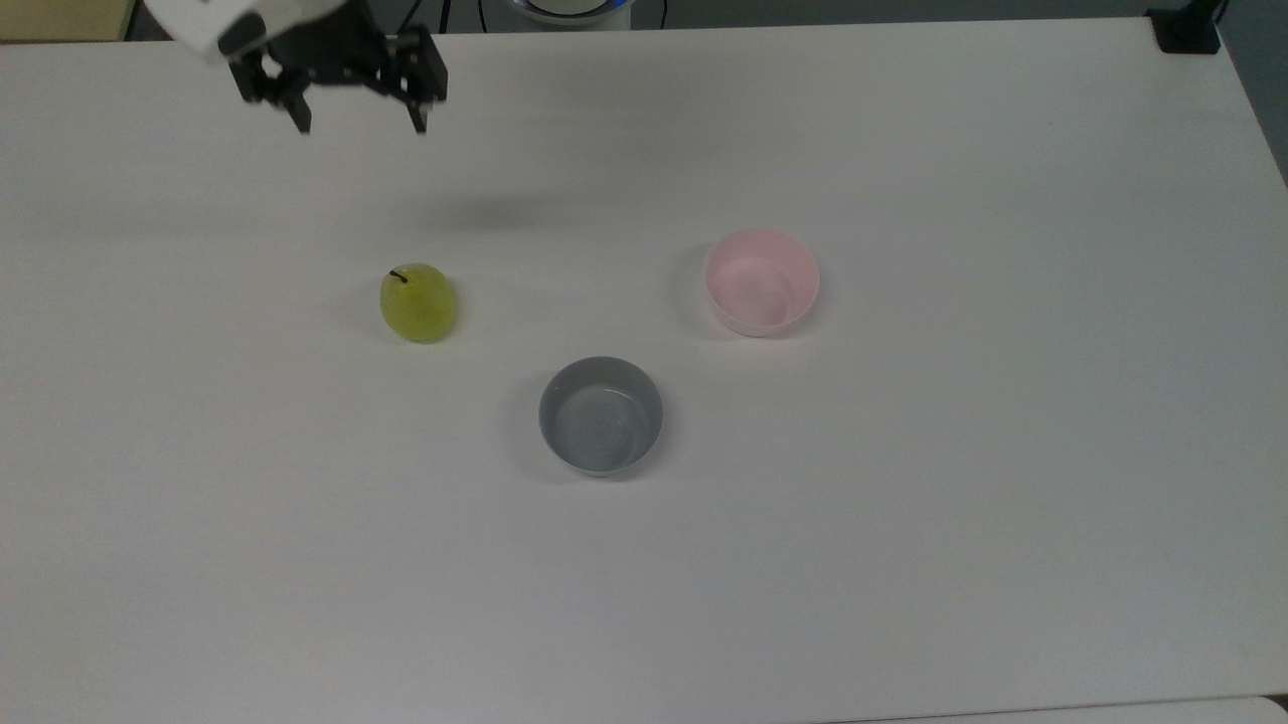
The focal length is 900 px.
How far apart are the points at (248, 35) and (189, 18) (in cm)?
3.2
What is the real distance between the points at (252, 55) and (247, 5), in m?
0.130
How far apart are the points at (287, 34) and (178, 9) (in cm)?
6.8
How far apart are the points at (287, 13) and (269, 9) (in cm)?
1.2
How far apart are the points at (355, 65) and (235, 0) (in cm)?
12.7
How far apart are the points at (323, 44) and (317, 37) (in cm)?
0.8
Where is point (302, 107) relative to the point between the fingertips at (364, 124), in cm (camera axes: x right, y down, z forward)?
-4.4, -0.9, -1.8
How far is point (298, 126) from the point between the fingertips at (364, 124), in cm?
5.1
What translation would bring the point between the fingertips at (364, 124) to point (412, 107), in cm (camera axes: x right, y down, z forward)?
4.8, -0.4, -3.6
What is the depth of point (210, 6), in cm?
52.4
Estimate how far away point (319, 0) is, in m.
0.553
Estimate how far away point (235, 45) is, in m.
0.542
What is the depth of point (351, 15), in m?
0.591
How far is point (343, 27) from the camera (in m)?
0.591
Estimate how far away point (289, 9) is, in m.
0.544
